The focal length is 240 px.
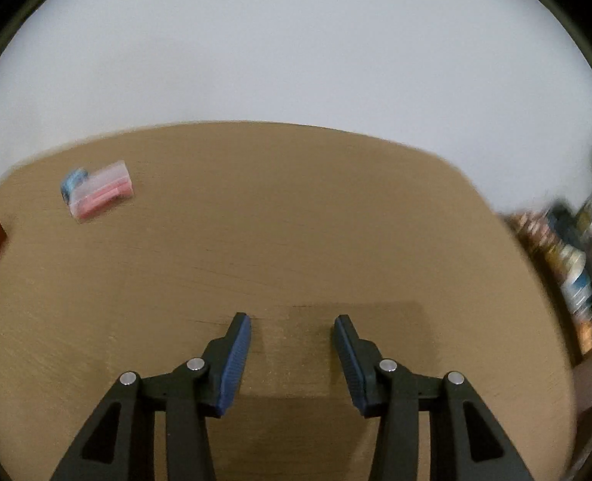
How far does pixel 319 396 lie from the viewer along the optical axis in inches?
3.81

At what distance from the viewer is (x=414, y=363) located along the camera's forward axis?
111 mm

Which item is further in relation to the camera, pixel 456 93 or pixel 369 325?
pixel 456 93

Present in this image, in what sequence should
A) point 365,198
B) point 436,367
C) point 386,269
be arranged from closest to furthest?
point 436,367
point 386,269
point 365,198

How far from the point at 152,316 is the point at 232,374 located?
0.068m

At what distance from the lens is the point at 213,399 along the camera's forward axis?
61mm

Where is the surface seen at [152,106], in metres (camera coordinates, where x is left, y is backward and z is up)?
(0.240, -0.298, 0.233)

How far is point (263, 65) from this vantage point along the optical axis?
0.892 feet

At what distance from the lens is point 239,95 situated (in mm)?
306

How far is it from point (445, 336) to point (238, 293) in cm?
13.6

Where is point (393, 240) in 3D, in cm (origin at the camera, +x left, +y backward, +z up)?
(-7.8, -17.9, 0.1)

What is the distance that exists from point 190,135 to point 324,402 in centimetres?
32.1

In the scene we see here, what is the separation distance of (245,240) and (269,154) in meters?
0.128

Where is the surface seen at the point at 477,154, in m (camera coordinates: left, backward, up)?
(-0.358, -0.345, 0.178)

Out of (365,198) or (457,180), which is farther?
(457,180)

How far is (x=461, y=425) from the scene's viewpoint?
0.041 metres

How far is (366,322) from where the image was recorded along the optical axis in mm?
127

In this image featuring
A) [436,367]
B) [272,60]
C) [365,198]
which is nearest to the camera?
[436,367]

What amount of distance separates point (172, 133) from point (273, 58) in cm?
17.9

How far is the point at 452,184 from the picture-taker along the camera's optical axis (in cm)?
28.0

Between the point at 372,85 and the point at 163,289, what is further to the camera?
the point at 372,85

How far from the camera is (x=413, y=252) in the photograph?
0.565ft

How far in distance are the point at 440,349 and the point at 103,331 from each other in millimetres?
209
